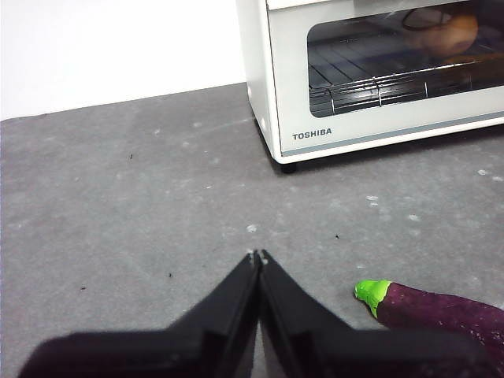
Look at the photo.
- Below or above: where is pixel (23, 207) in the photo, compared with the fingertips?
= above
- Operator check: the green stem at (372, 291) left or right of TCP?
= right
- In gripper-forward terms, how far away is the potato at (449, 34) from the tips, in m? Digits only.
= 0.262
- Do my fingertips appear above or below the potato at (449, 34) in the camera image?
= below
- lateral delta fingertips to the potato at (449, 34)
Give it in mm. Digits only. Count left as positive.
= -178
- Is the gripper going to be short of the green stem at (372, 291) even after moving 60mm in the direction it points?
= yes
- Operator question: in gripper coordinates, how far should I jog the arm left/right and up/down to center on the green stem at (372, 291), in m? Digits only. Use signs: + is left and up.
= -0.076, -0.077
